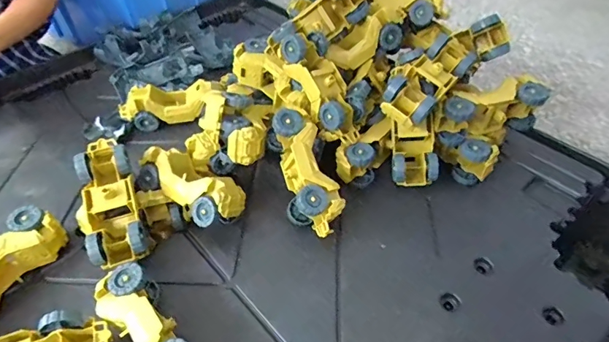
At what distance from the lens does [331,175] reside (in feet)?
1.984

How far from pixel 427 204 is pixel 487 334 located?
7.09 inches

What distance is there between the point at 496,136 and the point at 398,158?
16.4 centimetres

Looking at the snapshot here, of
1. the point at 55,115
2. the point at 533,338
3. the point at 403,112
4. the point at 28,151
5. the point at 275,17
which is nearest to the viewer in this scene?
the point at 533,338

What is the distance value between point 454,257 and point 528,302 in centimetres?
9.3

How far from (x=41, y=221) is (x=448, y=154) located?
1.808 ft

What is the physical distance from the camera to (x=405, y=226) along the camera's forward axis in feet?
1.799

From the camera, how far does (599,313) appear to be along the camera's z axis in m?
0.454

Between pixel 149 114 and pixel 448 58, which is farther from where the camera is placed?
pixel 149 114

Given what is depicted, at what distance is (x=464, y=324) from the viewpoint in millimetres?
463

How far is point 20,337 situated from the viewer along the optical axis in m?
0.415

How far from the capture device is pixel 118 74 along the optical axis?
737 mm

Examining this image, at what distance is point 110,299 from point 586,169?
63.7 centimetres

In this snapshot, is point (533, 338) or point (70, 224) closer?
point (533, 338)

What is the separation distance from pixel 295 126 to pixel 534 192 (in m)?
0.347

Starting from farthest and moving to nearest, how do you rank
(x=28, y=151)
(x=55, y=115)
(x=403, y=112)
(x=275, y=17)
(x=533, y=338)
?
(x=275, y=17)
(x=55, y=115)
(x=28, y=151)
(x=403, y=112)
(x=533, y=338)

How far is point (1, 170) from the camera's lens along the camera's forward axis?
64.0 centimetres

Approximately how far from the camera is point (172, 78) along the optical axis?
763 mm

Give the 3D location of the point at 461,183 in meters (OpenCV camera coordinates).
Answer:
(0.226, 0.018, 0.587)

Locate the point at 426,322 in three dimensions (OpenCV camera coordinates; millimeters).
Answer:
(141, 174, 469)

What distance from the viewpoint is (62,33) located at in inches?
44.45

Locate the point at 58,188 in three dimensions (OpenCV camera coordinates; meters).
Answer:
(-0.373, 0.026, 0.623)
